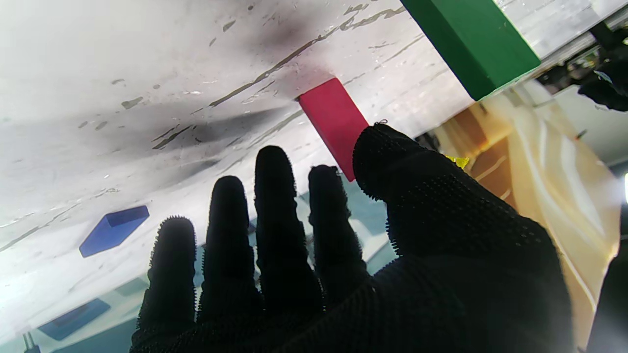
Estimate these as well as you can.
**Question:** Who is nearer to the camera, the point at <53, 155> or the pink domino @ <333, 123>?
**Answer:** The point at <53, 155>

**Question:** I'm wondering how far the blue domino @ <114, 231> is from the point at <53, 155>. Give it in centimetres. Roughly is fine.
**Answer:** 7 centimetres

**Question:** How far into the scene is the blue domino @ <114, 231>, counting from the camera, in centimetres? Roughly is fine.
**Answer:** 13 centimetres

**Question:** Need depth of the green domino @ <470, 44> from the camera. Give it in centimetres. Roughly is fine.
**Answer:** 6 centimetres

